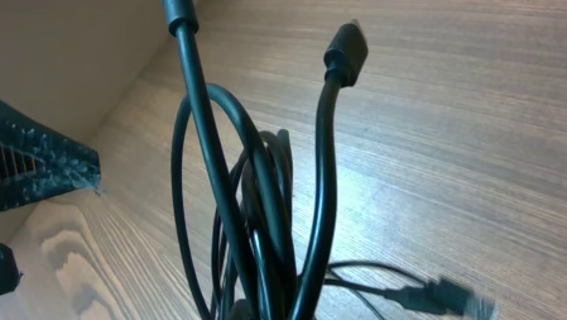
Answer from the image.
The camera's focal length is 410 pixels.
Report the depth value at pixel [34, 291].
It's about 67.3 centimeters away.
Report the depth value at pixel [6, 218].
It's about 78.8 centimeters away.
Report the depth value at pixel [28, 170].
It's about 17.5 centimeters away.
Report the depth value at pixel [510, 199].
It's about 37.9 centimeters away.
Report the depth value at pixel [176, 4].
It's about 8.7 centimeters away.
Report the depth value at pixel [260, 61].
It's about 68.4 centimeters away.
